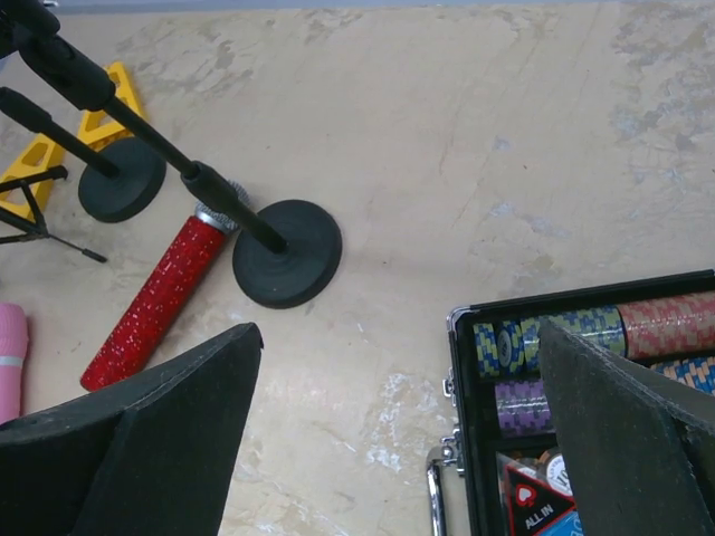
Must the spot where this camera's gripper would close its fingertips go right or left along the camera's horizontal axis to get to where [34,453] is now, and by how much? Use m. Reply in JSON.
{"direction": "left", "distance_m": 0.051}

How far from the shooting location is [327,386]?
0.415 metres

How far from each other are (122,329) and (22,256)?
23.6cm

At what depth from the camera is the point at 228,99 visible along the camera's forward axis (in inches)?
23.30

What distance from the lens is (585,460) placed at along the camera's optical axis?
0.342 feet

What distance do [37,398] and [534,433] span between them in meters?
0.485

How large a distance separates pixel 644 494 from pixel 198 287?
47.1 cm

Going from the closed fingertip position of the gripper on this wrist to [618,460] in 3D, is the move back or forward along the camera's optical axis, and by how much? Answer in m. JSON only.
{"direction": "back", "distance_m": 0.060}

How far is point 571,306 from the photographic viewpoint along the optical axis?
13.34 inches

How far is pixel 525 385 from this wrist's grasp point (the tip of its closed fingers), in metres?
0.210

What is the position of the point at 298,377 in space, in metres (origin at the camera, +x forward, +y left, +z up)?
(0.427, 0.050, -0.096)

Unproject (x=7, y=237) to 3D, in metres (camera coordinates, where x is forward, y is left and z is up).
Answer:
(0.570, 0.387, 0.034)

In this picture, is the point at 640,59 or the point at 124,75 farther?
the point at 124,75

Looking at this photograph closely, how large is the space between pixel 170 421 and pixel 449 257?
348mm

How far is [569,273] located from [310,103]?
33.5 cm

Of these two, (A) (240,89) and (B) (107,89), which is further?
(A) (240,89)

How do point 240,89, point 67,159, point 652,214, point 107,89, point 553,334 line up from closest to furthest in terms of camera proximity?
point 553,334, point 107,89, point 652,214, point 240,89, point 67,159

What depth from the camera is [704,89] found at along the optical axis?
0.401m

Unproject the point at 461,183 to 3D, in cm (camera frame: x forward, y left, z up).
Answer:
(44.6, -9.8, 7.8)

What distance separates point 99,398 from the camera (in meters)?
0.092

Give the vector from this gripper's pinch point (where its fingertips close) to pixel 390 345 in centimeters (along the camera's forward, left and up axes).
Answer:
(26.3, -1.7, -3.8)

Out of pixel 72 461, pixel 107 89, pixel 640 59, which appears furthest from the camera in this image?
pixel 640 59

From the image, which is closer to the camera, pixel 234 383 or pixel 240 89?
pixel 234 383

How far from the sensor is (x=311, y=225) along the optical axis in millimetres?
465

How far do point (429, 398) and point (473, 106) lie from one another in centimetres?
28.5

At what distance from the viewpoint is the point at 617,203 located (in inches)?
15.32

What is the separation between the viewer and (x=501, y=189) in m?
0.430
